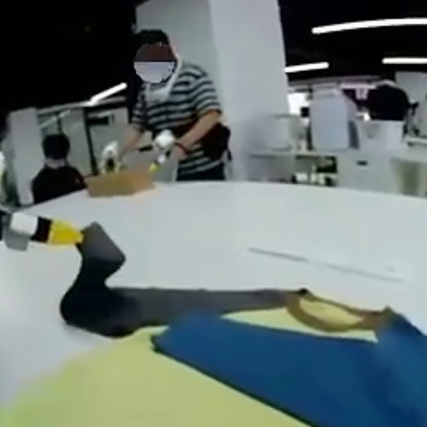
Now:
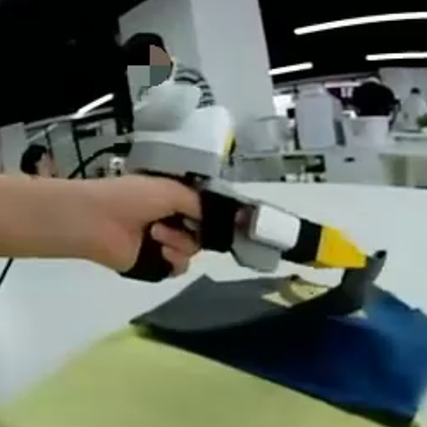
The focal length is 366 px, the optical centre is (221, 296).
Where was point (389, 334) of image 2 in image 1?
[400, 363]
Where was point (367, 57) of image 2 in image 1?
[384, 60]
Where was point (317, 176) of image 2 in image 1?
[328, 177]
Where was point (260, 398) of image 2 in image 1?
out of view
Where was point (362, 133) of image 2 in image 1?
[375, 136]
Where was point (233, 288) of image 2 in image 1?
[238, 300]
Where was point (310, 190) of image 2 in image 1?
[322, 196]
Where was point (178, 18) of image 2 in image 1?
[196, 10]
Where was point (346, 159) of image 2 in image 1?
[359, 162]
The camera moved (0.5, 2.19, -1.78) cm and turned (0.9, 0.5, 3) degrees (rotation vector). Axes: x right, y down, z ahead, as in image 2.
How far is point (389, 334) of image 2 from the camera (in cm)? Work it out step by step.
Same point in image 1: (400, 363)
Lens distortion: too large to triangulate
Estimated depth ≈ 33.1 cm
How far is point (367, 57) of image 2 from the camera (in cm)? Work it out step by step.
Same point in image 1: (384, 60)
Lens distortion: too large to triangulate
Estimated depth ≈ 433.6 cm
